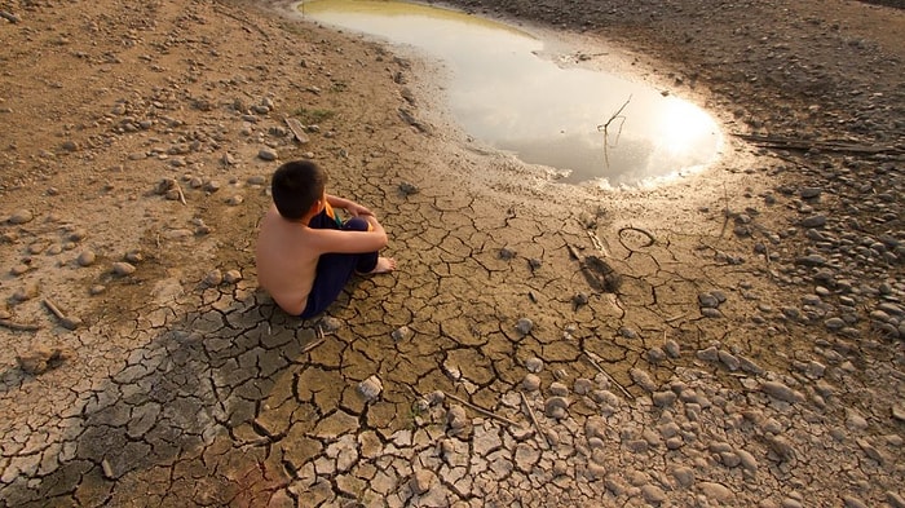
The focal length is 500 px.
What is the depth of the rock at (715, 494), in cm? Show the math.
Edge pixels: (697, 485), (734, 498)
True size ≈ 18.2 cm
Size in the image = √((734 − 697)² + (498 − 485)²) = 39 px
Depth = focal length × true size ÷ size in the image = 500 × 18.2 ÷ 39 = 233.3 cm
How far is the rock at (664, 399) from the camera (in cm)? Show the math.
Edge pixels: (651, 399), (677, 397)
True size ≈ 13.9 cm
Size in the image = √((677 − 651)² + (399 − 397)²) = 26 px
Depth = focal length × true size ÷ size in the image = 500 × 13.9 ÷ 26 = 267.3 cm
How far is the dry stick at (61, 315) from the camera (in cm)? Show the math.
Edge pixels: (42, 301), (80, 326)
True size ≈ 26.7 cm
Size in the image = √((80 − 42)² + (326 − 301)²) = 45 px
Depth = focal length × true size ÷ size in the image = 500 × 26.7 ÷ 45 = 296.7 cm
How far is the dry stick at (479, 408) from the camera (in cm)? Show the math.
Edge pixels: (447, 394), (519, 426)
True size ≈ 41.4 cm
Size in the image = √((519 − 447)² + (426 − 394)²) = 79 px
Depth = focal length × true size ÷ size in the image = 500 × 41.4 ÷ 79 = 262.0 cm
